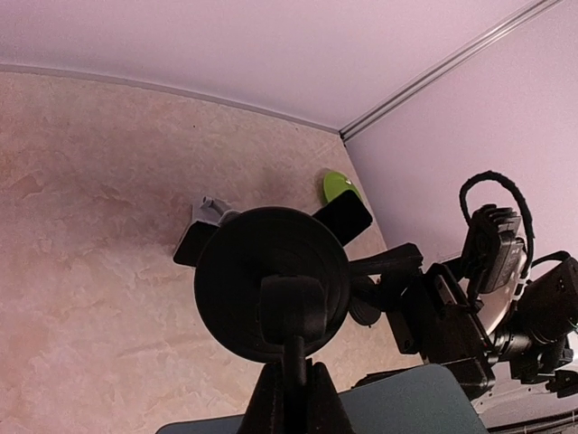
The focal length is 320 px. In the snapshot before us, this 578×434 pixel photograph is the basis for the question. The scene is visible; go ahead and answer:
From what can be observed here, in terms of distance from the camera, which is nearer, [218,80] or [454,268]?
[454,268]

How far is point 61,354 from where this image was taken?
252 millimetres

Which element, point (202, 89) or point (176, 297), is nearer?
point (176, 297)

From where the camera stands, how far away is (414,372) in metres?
0.123

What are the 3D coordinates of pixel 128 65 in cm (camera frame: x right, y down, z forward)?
(-27.5, -25.8, 45.3)

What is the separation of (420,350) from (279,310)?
7.76 inches

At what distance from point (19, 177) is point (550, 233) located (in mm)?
997

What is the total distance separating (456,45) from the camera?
2.200ft

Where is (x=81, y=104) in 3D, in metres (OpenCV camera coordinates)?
(-0.305, -0.166, 0.379)

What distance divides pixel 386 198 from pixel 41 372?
888 mm

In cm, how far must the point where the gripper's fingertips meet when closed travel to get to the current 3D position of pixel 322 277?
12.2

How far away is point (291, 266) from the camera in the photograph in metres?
0.213

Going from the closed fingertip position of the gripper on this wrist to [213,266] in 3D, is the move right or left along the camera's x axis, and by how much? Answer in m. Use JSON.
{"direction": "left", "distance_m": 0.053}

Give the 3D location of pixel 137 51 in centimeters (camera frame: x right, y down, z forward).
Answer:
(-25.0, -27.2, 43.5)

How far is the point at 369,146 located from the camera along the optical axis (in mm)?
939

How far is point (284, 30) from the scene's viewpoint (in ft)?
1.660

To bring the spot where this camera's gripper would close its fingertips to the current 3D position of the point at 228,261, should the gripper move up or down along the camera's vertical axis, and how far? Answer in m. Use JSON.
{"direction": "up", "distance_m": 0.021}

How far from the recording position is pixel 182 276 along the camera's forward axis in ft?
1.307

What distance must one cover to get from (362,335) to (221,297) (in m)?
0.473

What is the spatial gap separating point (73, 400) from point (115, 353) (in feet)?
0.245

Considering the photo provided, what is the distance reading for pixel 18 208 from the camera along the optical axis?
27.3cm

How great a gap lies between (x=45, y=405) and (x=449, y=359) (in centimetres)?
37.0

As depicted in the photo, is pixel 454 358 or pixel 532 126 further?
pixel 532 126

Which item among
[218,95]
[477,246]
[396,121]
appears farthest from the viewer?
[396,121]

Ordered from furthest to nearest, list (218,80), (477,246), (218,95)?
(218,95) → (218,80) → (477,246)

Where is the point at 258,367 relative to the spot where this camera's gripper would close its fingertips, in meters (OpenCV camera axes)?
(-0.045, 0.160, 0.320)

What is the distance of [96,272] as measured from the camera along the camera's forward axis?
1.043ft
